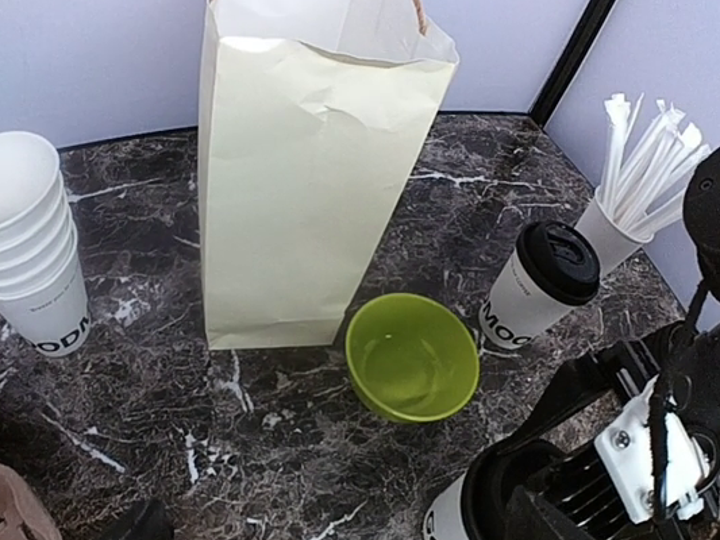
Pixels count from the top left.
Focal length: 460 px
Q1. Suppose the image is cut down the middle and the two halves trade places. Would the black lid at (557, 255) then sit in the right-hand half?
A1. no

Q2. Suppose a grasp at the current spot misses the black lid. Seen from the camera, which side of the empty grasp is the black lid on, right or left?
A2. right

